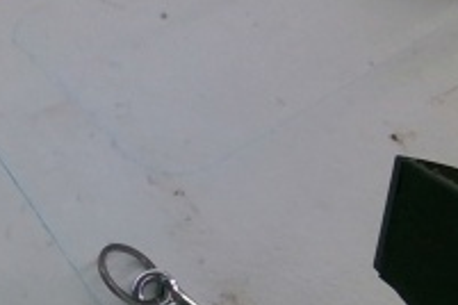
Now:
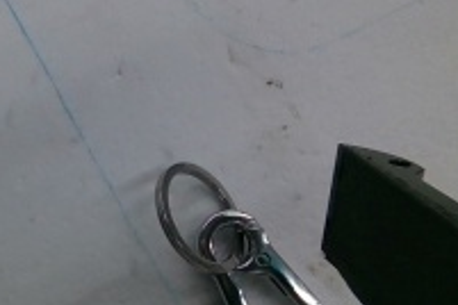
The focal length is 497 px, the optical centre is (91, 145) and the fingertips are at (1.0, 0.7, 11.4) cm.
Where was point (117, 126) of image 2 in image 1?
[77, 230]
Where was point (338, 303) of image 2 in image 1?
out of view
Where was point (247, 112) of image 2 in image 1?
[162, 213]
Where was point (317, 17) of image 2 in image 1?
[204, 150]
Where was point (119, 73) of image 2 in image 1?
[78, 199]
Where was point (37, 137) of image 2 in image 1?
[26, 243]
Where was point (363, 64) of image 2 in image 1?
[237, 174]
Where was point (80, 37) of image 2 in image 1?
[52, 181]
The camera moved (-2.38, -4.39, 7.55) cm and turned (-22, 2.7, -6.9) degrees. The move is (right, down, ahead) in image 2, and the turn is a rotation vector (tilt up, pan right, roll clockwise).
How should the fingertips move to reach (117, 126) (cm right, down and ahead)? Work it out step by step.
Same point in image 1: (77, 230)
Lens distortion: small
Without the rotation = (77, 230) rotated by (22, -2.7, 6.9) degrees = (54, 33)
Shift in y = 33 − 126 = -93 px
Pixels from centre = 33 − 145 = -112 px
Depth = (focal length × move down − pixels from centre × move ahead) ÷ shift = (497 × (-4.39) − (-112) × 7.55) ÷ (-93) = (-2181.83 − (-845.6)) ÷ (-93) = -1336.23 ÷ (-93) = 14.4 cm
Right of the camera = (x − centre x) × depth ÷ focal length = (117 − 91) × 14.4 ÷ 497 = 0.8 cm
Down from the camera = (y − centre y) × depth ÷ focal length = (126 − 145) × 14.4 ÷ 497 = -0.6 cm
Offset = (right, down, depth) − fingertips = (0.8, -0.6, 14.4) − (1.0, 0.7, 11.4) = (-0.2, -1.3, 3.0) cm
Between the fingers? no
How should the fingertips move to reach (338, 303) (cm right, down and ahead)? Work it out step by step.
Same point in image 1: out of view, so can't triangulate
Estimated depth ≈ 13.3 cm
Right of the camera = (x − centre x) × depth ÷ focal length = (338 − 91) × 13.3 ÷ 497 = 6.6 cm
Down from the camera = (y − centre y) × depth ÷ focal length = (303 − 145) × 13.3 ÷ 497 = 4.2 cm
Offset = (right, down, depth) − fingertips = (6.6, 4.2, 13.3) − (1.0, 0.7, 11.4) = (5.6, 3.5, 1.9) cm
Between the fingers? no
